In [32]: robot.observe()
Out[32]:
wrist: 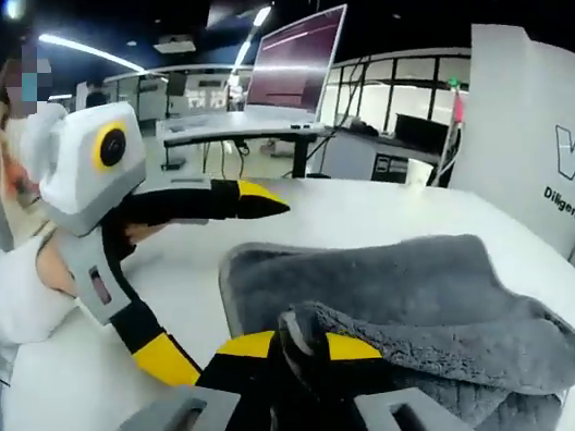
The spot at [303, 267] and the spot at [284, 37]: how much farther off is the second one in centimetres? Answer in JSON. {"answer_cm": 21.3}
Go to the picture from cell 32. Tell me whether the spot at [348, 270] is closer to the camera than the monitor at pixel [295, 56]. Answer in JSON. {"answer": true}
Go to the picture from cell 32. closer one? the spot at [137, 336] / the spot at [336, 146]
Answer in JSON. {"answer": "spot at [137, 336]"}
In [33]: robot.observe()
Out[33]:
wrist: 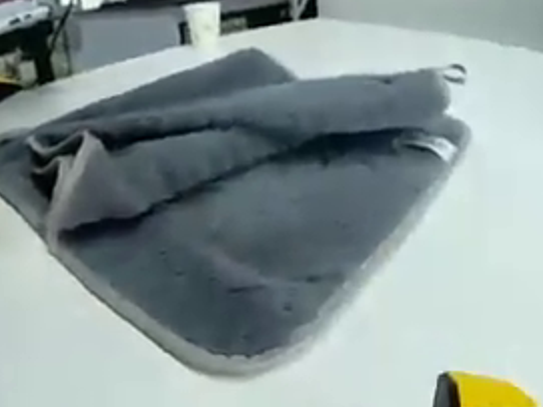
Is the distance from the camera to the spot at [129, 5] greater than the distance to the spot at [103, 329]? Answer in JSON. {"answer": true}
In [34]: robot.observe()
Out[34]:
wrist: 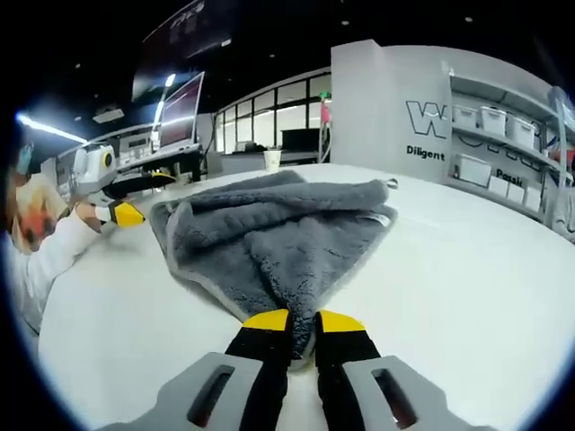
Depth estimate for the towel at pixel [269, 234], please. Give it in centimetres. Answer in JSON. {"answer_cm": 21.3}
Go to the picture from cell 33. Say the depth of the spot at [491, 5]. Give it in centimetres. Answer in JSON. {"answer_cm": 209.1}
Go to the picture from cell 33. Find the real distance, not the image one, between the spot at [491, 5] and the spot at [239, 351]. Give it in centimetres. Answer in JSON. {"answer_cm": 265.3}
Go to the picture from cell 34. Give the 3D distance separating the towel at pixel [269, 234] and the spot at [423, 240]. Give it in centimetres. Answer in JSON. {"answer_cm": 20.7}
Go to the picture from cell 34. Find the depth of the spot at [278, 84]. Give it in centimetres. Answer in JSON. {"answer_cm": 361.0}
